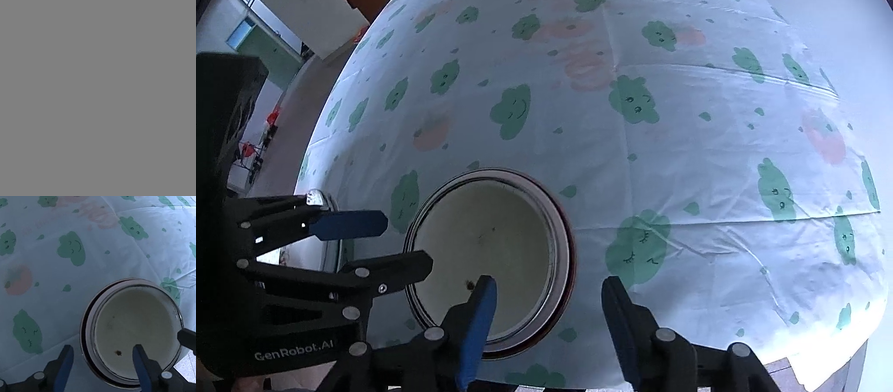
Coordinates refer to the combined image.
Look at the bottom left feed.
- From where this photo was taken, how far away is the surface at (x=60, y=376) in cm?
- I'd estimate 7.6 centimeters.
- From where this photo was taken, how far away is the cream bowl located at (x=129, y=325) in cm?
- I'd estimate 17.6 centimeters.
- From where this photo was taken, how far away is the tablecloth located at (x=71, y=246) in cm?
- I'd estimate 23.2 centimeters.
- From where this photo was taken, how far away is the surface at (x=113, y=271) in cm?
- I'd estimate 22.7 centimeters.
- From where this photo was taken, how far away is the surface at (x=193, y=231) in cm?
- I'd estimate 28.9 centimeters.
